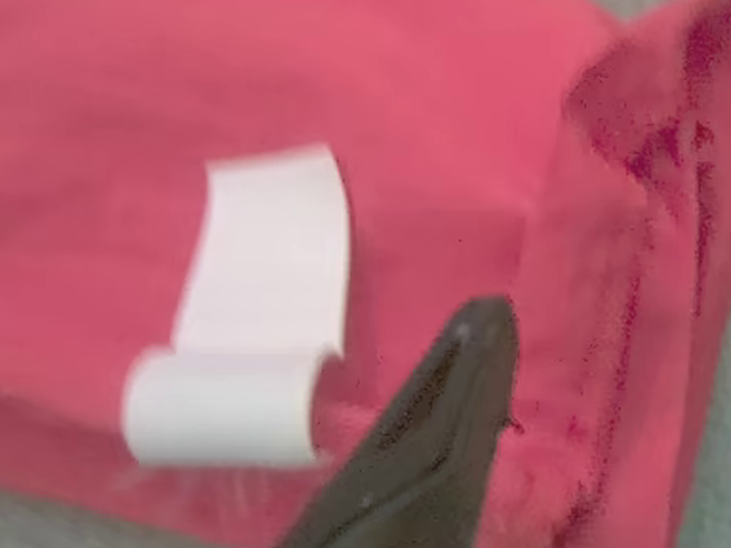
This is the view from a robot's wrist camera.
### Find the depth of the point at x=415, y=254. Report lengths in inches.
~6.2 inches

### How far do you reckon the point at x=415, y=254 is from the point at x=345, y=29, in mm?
~43 millimetres

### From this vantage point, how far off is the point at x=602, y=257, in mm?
~141 millimetres

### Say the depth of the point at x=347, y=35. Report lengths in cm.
~17.1 centimetres

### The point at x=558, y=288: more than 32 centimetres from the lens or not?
no

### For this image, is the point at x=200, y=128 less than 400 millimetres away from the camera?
yes

